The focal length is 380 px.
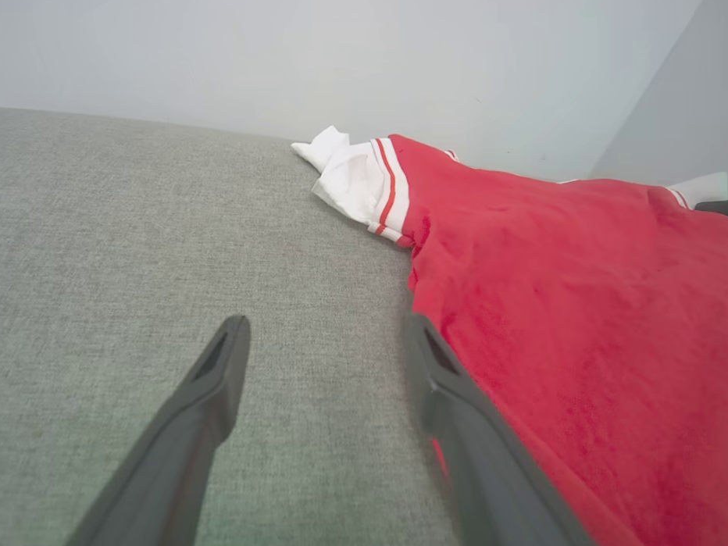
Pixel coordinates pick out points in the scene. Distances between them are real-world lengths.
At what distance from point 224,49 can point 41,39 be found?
0.207 meters

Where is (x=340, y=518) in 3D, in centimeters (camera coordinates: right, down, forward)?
(-0.8, 8.1, 12.8)

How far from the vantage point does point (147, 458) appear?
0.206 ft

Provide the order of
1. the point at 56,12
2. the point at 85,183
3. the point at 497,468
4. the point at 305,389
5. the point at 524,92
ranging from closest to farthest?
1. the point at 497,468
2. the point at 305,389
3. the point at 85,183
4. the point at 56,12
5. the point at 524,92

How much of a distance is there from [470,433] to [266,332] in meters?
0.116

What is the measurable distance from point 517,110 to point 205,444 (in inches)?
24.58

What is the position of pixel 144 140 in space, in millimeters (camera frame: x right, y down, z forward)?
(-167, -101, 275)

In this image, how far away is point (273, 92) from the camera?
1.595 feet

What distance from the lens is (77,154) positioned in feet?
0.801

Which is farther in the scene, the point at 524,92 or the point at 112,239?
the point at 524,92

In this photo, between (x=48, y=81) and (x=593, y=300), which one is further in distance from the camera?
(x=48, y=81)

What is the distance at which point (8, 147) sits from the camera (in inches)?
9.38

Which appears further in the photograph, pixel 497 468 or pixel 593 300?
pixel 593 300

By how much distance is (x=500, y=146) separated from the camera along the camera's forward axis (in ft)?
2.003

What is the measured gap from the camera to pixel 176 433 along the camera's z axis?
69mm

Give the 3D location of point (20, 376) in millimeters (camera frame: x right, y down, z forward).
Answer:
(-127, 39, 130)

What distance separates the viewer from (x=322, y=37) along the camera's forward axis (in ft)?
1.487

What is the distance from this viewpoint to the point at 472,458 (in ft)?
0.223

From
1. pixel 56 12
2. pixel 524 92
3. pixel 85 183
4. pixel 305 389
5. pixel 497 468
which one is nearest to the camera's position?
pixel 497 468

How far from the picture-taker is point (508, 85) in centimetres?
54.5

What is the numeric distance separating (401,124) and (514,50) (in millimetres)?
171

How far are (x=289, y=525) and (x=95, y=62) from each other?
533 millimetres

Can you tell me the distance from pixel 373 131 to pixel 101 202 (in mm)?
412
